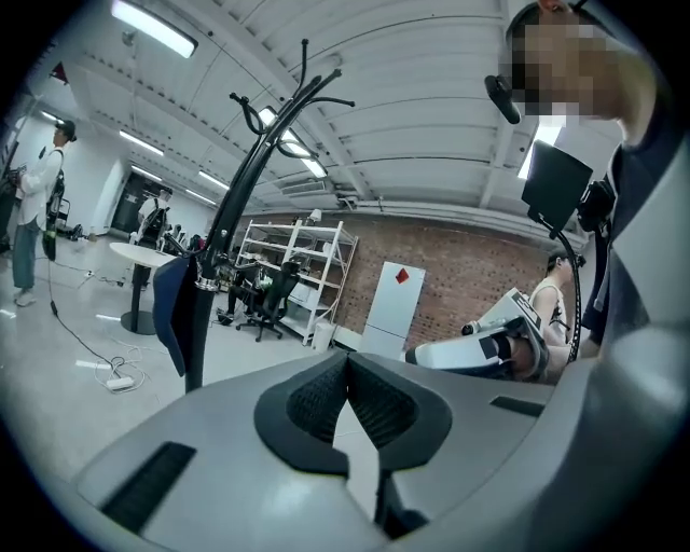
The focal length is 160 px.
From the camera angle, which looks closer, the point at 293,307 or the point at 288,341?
the point at 288,341

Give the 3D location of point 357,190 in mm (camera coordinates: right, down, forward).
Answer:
(213, -1430, 2628)

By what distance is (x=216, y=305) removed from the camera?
2.493 metres

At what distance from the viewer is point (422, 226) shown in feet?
8.347

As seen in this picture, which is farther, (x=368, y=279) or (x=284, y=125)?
(x=368, y=279)

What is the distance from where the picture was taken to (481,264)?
2.021m

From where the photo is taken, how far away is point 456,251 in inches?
87.60

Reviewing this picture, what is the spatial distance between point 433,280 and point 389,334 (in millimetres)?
1123

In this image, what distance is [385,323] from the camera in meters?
1.919

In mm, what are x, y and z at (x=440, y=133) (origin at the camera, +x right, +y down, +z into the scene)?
(1049, -1544, 1310)

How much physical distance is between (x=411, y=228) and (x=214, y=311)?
11.787ft

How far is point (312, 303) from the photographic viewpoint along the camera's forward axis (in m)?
2.628

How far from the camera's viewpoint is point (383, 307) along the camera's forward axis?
1969 millimetres

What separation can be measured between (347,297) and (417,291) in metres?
1.388

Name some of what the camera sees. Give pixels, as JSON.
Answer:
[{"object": "person standing", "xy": [31, 204]}, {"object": "cap", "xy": [170, 306]}]

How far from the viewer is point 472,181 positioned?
1749 mm

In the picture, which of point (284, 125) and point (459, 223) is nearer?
point (284, 125)

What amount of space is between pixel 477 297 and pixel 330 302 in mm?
2422
